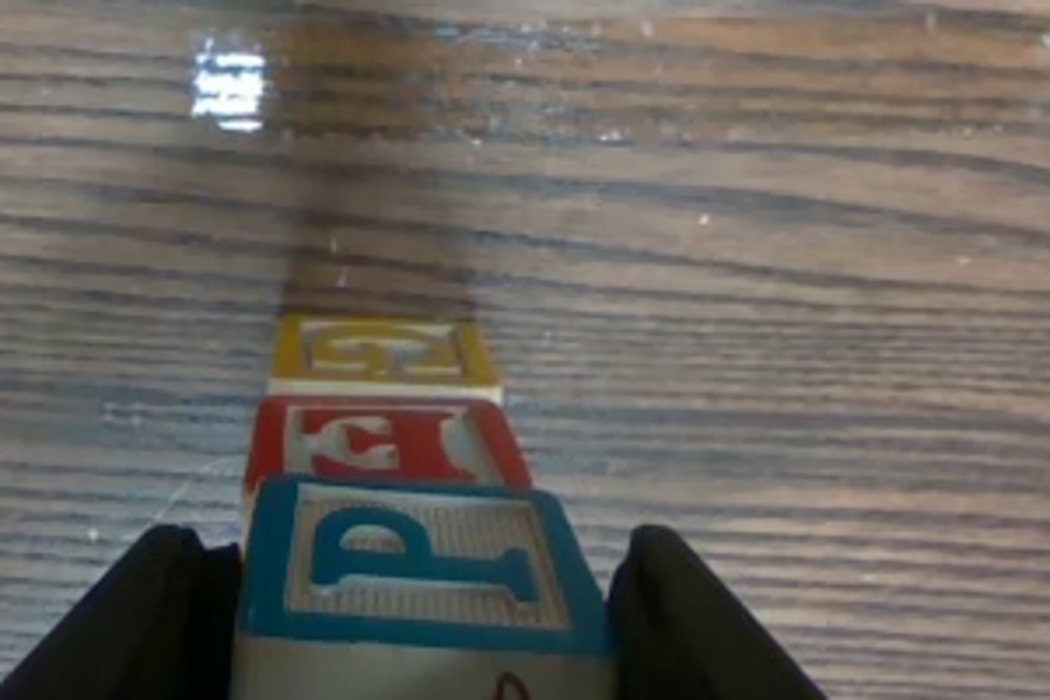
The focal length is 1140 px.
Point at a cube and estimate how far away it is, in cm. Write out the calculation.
Location: (421, 659)
Opposite edges: (235, 645), (609, 665)
Size in pixels = sqrt((609 - 235)**2 + (665 - 645)**2) = 375 px
Actual size ~ 2.8 cm
Depth = focal length * actual size / size in pixels = 1140 * 2.8 / 375 = 8.5 cm
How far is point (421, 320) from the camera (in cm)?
17.1
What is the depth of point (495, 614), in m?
0.09
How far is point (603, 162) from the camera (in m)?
0.17
